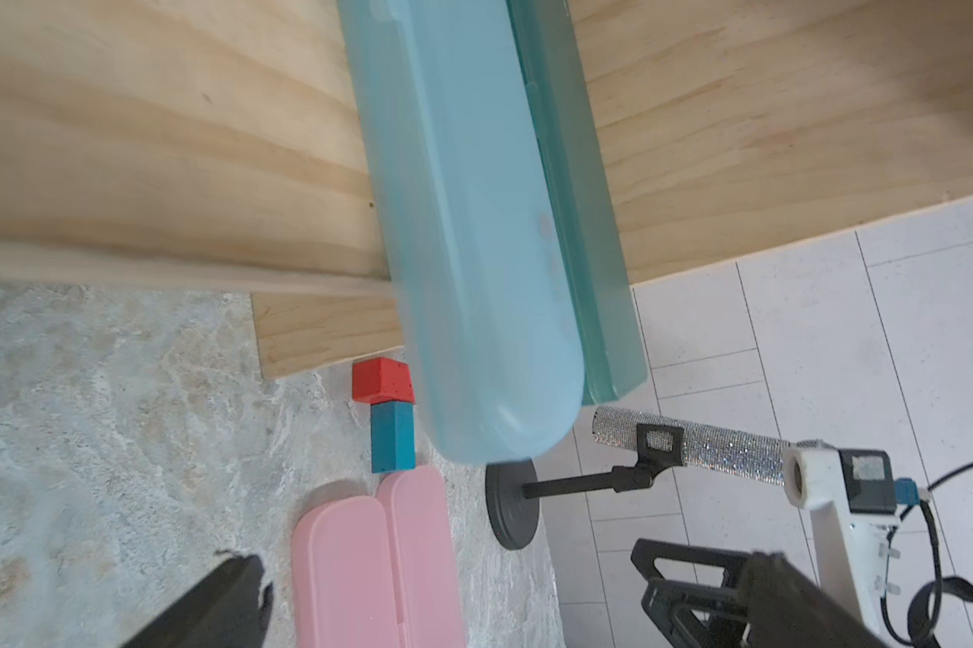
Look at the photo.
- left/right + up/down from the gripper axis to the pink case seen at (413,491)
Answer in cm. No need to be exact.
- left by 8 cm and down by 25 cm
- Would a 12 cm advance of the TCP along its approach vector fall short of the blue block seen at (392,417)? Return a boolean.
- true
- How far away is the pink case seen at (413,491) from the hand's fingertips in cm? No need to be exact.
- ~36 cm
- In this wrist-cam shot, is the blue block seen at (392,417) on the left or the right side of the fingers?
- left
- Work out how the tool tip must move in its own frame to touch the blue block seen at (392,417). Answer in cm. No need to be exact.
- left by 9 cm, down by 18 cm and forward by 26 cm
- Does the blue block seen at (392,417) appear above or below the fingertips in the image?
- above
